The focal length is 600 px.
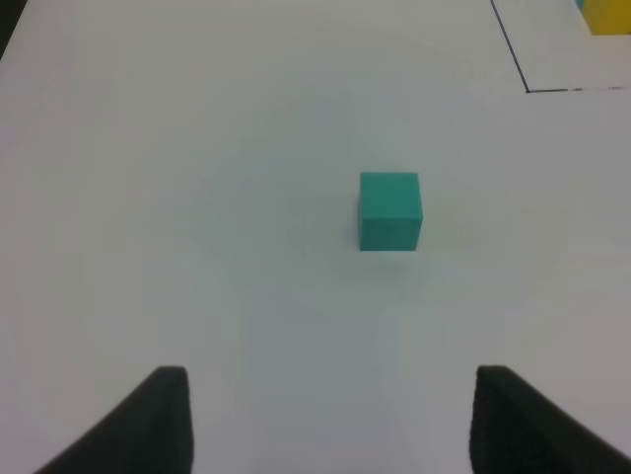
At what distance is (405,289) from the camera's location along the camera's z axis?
1.303 ft

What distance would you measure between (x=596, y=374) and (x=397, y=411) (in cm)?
12.4

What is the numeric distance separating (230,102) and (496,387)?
0.437m

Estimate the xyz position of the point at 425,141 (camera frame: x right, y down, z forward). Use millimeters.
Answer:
(84, -80, 482)

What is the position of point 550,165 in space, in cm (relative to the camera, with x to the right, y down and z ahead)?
(17.8, -5.8, 46.8)

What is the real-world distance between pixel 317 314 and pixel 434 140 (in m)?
0.187

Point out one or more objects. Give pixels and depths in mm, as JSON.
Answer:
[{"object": "teal cube", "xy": [389, 208], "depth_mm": 396}]

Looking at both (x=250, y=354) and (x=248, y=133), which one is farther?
(x=248, y=133)

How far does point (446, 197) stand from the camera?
44.7 centimetres

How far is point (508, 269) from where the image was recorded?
40.8 centimetres

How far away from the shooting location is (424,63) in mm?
542

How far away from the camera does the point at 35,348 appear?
36.6cm

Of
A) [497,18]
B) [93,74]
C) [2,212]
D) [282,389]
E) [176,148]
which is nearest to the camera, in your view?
[282,389]

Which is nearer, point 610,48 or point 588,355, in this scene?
point 588,355

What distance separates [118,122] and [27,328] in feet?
0.624

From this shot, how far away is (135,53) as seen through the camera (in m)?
0.544

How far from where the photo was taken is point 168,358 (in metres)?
0.364

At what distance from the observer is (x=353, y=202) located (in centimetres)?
44.3
